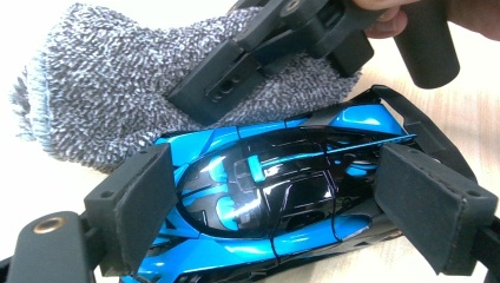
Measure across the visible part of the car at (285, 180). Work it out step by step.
Physical size ≈ 6.2 cm
Endpoints: (272, 123), (304, 262)
Size in the image = sqrt((304 - 272)^2 + (262 - 123)^2) = 143 px
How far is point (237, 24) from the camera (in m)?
0.108
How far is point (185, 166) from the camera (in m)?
0.110
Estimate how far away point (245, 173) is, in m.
0.099
